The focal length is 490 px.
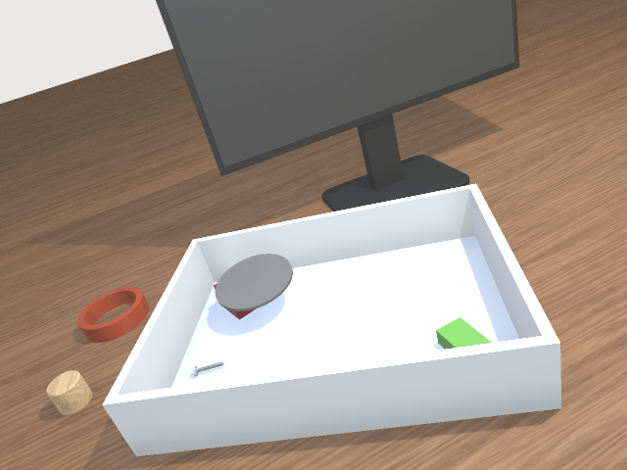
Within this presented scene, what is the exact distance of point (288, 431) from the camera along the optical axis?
1.496 feet

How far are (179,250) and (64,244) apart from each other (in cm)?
33.1

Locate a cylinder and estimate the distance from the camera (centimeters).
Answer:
[70, 393], 55.7 centimeters

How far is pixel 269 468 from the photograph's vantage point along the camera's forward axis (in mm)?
440

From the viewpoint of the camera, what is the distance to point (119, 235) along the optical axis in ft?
3.277

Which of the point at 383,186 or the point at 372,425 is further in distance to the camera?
the point at 383,186

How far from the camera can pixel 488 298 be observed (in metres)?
0.555

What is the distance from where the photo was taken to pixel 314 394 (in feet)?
1.407

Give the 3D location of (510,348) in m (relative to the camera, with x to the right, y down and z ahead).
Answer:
(0.156, 0.090, 0.390)

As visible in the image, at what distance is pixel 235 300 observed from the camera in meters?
0.608

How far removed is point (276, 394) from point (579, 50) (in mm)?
1285

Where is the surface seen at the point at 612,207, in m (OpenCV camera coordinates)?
(0.394, -0.037, 0.650)

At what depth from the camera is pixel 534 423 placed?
0.412 m

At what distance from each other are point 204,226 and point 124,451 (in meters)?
0.490

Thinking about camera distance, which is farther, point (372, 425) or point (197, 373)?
point (197, 373)

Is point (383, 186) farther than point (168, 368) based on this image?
Yes

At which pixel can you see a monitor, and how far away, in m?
(335, 77), 0.742 m

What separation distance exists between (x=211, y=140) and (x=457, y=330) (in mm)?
437

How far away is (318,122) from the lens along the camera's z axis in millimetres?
761

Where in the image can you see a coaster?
(254, 282)
